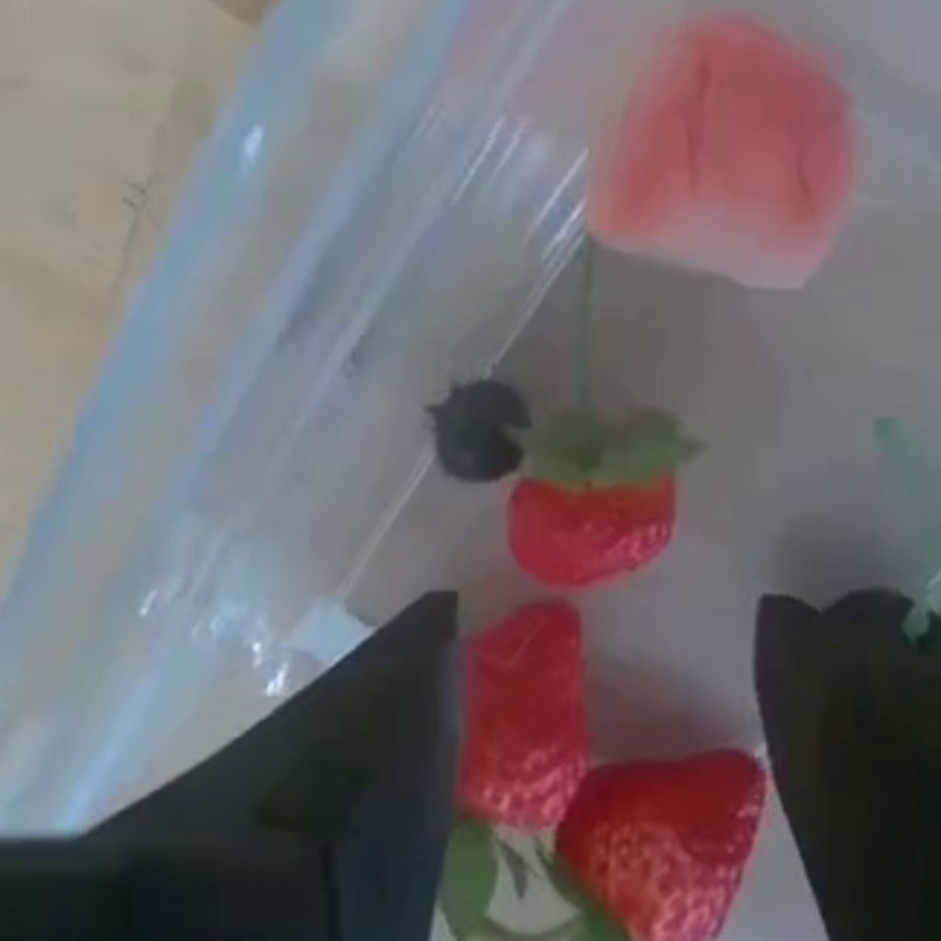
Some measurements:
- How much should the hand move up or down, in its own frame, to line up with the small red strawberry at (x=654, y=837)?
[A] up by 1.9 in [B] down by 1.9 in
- B
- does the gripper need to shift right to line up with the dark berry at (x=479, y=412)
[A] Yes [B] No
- B
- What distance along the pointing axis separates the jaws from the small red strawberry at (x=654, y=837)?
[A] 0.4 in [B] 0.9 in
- B
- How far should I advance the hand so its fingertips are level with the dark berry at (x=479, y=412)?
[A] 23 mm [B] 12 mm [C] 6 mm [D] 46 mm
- D
